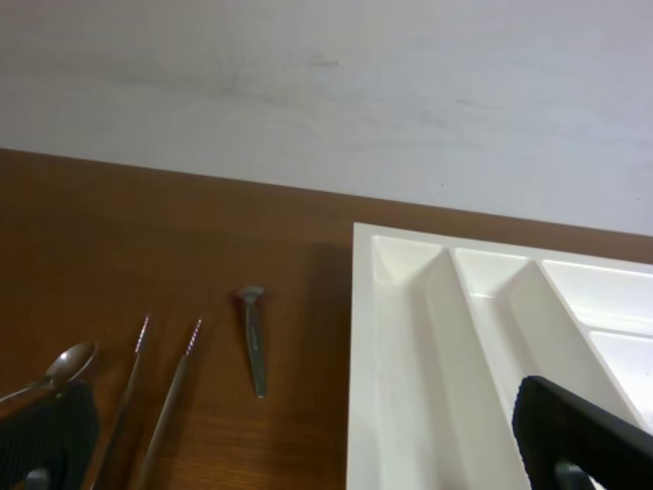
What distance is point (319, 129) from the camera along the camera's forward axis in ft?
1.911

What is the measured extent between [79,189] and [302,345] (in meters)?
0.366

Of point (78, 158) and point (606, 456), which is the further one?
point (78, 158)

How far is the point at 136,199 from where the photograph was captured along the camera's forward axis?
525 millimetres

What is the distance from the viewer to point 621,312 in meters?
0.443

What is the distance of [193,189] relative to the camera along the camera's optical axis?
569 mm

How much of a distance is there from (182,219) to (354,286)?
0.251m

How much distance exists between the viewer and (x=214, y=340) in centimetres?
33.7

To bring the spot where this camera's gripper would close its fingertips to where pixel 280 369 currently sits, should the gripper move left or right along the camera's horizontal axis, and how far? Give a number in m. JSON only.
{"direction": "left", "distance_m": 0.029}

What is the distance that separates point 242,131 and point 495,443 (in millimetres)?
473

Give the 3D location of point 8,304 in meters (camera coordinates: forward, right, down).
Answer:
(0.340, -0.254, 0.047)

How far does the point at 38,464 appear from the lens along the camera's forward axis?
0.244 feet

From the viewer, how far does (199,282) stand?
15.69 inches

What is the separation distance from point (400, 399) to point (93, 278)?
0.281 metres

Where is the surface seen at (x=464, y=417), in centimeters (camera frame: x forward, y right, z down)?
(29.6, 9.1, 11.5)

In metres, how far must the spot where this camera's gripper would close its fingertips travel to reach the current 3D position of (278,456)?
0.191

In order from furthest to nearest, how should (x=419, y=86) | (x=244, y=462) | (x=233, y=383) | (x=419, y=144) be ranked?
(x=419, y=144)
(x=419, y=86)
(x=233, y=383)
(x=244, y=462)

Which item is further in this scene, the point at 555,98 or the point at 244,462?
the point at 555,98

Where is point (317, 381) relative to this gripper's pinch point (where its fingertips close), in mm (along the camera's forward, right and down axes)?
(221, -2, 64)

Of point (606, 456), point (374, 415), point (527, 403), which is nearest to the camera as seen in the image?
point (606, 456)

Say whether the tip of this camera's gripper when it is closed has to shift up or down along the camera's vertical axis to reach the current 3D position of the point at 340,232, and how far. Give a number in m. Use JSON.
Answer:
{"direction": "up", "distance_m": 0.049}

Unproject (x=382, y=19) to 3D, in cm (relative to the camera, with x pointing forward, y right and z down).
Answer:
(51.7, 6.5, -26.3)

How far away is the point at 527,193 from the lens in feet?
2.011

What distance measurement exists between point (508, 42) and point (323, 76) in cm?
22.1

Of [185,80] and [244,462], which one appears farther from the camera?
[185,80]

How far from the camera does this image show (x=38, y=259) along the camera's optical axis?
0.397 m

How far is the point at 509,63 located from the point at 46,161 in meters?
0.616
